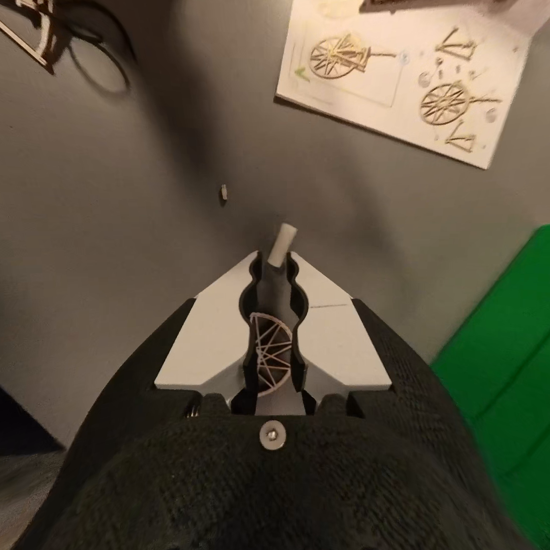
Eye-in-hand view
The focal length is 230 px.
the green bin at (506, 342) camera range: 15.6 centimeters.
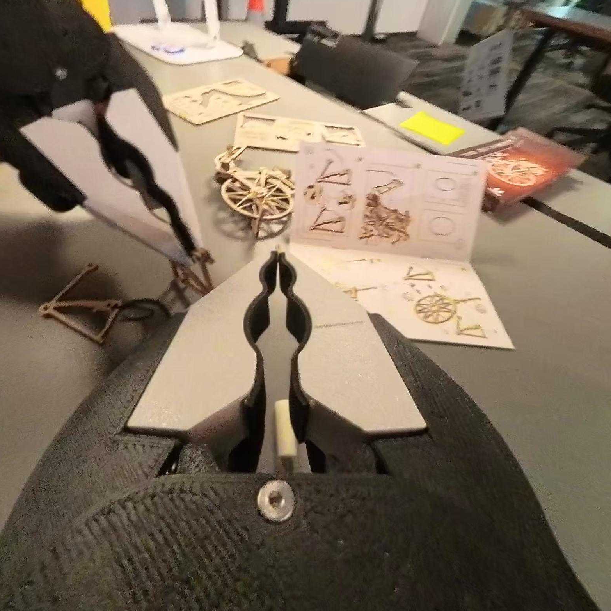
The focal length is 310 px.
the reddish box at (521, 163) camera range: 40.6 centimeters.
